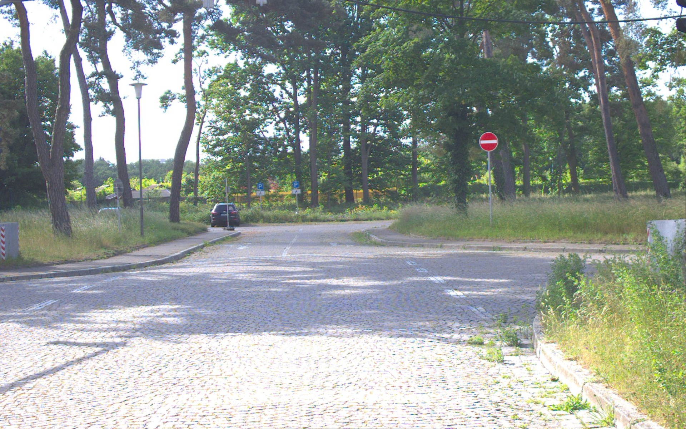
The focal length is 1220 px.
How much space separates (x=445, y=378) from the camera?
10189 mm

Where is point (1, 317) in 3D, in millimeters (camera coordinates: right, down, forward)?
(-4622, 1451, 16701)

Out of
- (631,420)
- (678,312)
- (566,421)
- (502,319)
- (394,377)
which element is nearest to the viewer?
(631,420)

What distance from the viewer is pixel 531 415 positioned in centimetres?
868

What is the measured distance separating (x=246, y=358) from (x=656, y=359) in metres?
4.09

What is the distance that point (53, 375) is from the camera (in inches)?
430

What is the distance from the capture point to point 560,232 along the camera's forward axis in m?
35.3

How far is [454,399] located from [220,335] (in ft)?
16.2

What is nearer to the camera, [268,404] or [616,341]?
[268,404]

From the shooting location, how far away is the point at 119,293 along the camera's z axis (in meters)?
20.2

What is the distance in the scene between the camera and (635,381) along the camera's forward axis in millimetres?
8593

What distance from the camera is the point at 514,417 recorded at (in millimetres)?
8603

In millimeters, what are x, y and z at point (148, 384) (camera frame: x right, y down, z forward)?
(-1579, 1425, 10053)

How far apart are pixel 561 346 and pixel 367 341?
2285mm

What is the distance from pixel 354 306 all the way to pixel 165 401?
24.6 ft

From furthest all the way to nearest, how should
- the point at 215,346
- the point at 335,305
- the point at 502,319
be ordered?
the point at 335,305
the point at 502,319
the point at 215,346

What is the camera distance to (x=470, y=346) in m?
12.3

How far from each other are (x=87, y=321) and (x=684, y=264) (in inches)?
299

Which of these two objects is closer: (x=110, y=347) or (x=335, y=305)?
(x=110, y=347)

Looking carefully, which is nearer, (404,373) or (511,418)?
(511,418)

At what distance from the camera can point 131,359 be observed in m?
11.8

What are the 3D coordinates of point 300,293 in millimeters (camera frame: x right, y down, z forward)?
(-622, 1281, 18917)

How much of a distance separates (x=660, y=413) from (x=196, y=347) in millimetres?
5921
